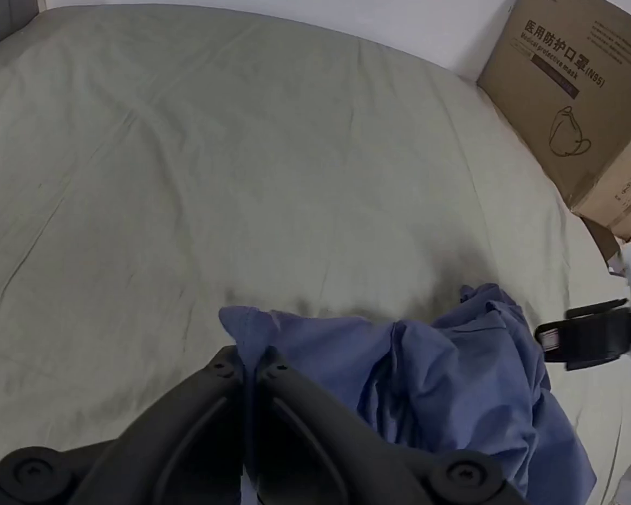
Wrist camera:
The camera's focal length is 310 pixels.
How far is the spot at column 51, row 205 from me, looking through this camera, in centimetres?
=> About 21.3 cm.
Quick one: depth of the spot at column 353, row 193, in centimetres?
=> About 34.5 cm.
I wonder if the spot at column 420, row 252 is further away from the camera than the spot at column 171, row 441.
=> Yes.
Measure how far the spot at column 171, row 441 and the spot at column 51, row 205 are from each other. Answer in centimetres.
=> About 27.9 cm.
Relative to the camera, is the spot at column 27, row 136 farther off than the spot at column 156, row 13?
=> No.
